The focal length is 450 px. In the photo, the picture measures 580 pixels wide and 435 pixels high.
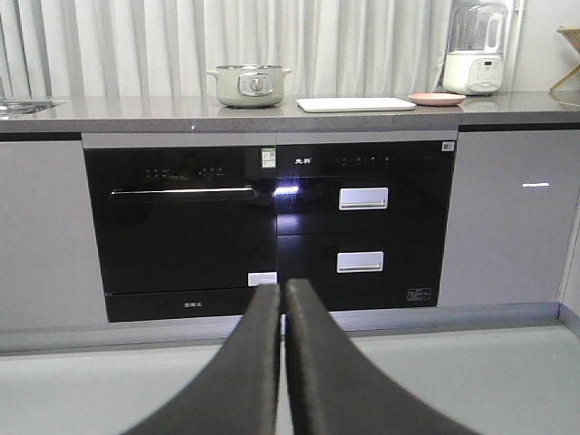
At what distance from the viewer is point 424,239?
5.178ft

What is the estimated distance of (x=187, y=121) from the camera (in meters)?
1.369

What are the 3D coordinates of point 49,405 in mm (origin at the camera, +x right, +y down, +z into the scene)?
(-689, 621, 1363)

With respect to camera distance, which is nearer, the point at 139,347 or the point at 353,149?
the point at 353,149

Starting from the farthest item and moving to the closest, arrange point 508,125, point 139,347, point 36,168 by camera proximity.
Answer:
point 139,347
point 508,125
point 36,168

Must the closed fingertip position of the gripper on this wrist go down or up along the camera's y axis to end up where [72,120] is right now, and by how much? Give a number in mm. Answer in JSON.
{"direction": "up", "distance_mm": 263}

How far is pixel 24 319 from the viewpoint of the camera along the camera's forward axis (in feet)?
5.064

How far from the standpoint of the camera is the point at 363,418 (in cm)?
6.1

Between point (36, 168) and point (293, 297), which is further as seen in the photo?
point (36, 168)

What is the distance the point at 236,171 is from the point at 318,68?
0.777 meters

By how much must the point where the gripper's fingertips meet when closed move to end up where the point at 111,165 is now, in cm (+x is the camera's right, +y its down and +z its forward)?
(-51.4, -13.5, 126.9)

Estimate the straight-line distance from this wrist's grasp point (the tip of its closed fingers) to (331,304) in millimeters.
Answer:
1569

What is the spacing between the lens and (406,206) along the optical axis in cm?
153.0

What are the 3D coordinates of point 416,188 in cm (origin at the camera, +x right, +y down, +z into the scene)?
(46.3, -3.8, 151.0)

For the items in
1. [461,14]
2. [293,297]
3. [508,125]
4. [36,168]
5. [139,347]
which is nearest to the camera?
[293,297]

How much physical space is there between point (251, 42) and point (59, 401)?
149.9cm

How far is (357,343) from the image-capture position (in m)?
1.637

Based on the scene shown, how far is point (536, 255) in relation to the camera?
1.633 metres

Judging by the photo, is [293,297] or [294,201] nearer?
[293,297]

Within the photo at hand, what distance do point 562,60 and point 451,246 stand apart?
112.3 cm

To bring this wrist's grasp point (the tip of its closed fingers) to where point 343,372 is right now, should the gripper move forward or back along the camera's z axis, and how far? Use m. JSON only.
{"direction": "back", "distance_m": 0.046}

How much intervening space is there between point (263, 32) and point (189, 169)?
82.1 centimetres

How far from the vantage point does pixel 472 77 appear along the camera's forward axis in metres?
1.816

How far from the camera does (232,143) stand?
140.3 cm

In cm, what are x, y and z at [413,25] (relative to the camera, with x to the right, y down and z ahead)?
(58.2, -74.9, 194.5)

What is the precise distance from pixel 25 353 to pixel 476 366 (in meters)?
1.555

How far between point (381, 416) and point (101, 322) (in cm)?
168.5
